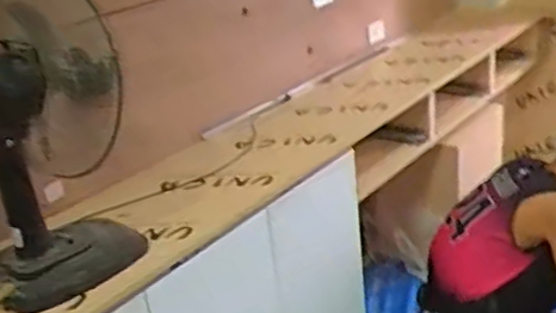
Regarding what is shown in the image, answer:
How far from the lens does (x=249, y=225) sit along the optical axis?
175.8 cm

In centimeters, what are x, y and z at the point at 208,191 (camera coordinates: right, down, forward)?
(-18.2, 9.2, 182.7)

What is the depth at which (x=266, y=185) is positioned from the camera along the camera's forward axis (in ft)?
6.113

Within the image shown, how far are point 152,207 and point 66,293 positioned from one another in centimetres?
42.8

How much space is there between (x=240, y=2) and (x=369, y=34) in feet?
2.569

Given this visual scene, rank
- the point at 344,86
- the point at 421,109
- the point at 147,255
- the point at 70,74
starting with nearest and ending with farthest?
the point at 70,74 < the point at 147,255 < the point at 421,109 < the point at 344,86

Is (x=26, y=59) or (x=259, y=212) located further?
(x=259, y=212)

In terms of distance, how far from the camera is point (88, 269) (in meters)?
1.430

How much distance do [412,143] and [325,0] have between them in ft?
2.147

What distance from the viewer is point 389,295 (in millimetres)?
2848

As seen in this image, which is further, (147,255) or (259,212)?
(259,212)

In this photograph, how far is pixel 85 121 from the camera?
55.19 inches

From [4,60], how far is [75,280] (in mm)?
449

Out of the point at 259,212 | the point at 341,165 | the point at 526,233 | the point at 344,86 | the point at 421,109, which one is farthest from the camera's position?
the point at 344,86

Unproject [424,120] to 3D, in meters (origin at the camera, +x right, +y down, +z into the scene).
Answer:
(0.545, -0.136, 2.578)

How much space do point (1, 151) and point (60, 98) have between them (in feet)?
0.481

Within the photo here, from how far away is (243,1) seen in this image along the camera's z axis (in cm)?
231.7

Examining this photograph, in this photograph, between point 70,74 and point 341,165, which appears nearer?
point 70,74

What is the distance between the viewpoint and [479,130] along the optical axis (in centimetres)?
280.2

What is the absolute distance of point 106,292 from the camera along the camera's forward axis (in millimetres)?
1419

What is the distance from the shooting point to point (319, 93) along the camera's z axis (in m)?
2.710

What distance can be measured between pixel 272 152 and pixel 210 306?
0.470 m

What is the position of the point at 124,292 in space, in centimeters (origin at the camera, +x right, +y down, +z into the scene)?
(-30.9, 27.3, 142.4)
